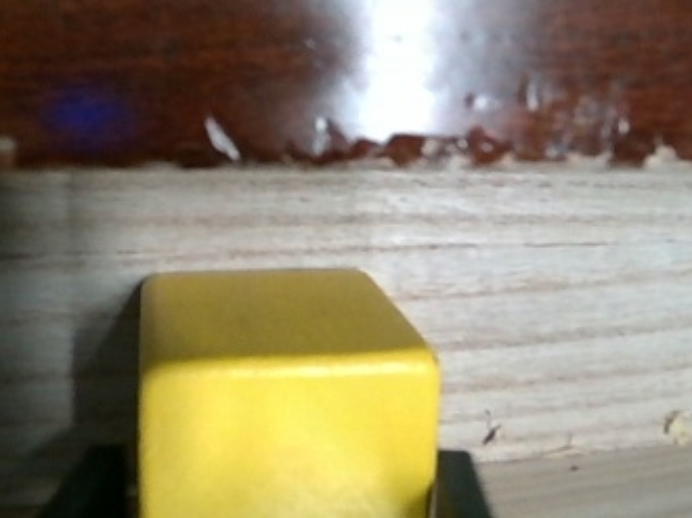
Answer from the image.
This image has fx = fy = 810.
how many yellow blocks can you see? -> Just one
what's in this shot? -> A close-up of a yellow block with rounded edges in front of a pale wood-grain surface, with a glossy dark reddish-brown surface with a chipped edge along the top.
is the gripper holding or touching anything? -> It looks to have the yellow block between its dark fingers at the bottom edge, though the actual contact is out of view.
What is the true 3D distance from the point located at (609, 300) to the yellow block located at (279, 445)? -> 102 mm
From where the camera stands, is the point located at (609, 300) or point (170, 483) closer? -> Point (170, 483)
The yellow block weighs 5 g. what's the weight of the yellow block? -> 5 g
